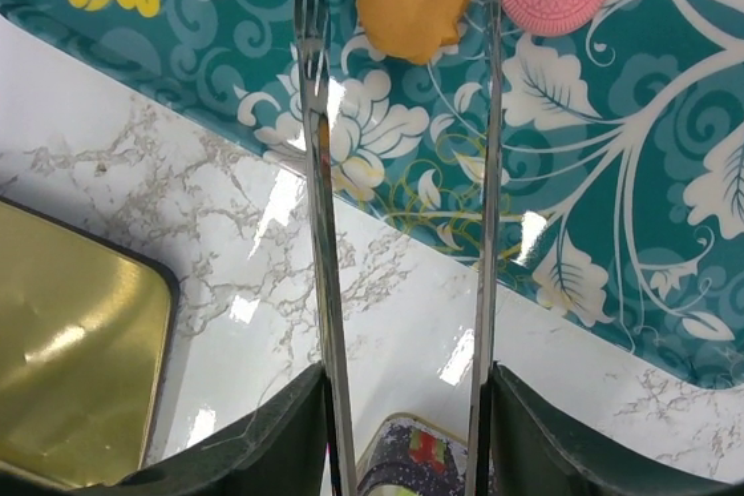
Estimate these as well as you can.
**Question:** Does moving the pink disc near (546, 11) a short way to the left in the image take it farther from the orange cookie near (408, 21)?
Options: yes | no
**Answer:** no

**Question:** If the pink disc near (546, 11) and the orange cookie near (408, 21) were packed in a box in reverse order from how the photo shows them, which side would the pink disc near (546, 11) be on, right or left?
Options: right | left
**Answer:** left

